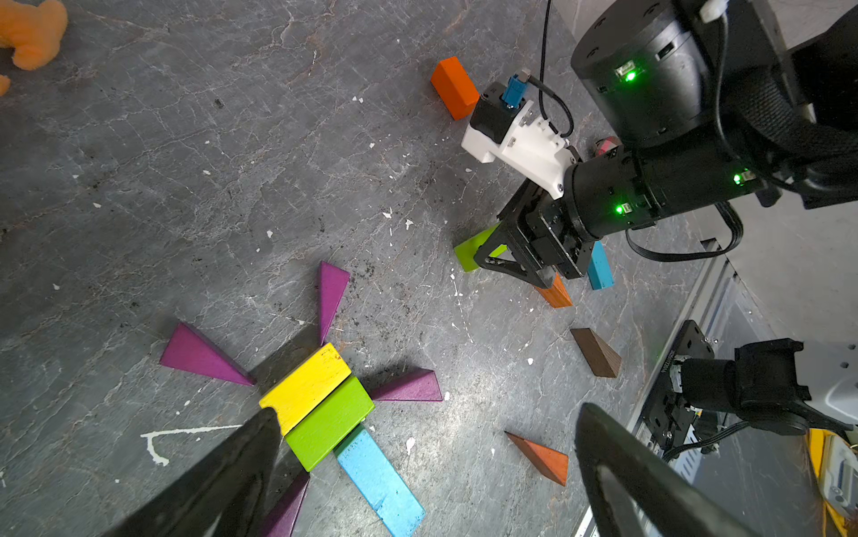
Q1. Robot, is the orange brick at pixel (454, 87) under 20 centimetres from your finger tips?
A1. no

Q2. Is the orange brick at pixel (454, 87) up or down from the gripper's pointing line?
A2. up

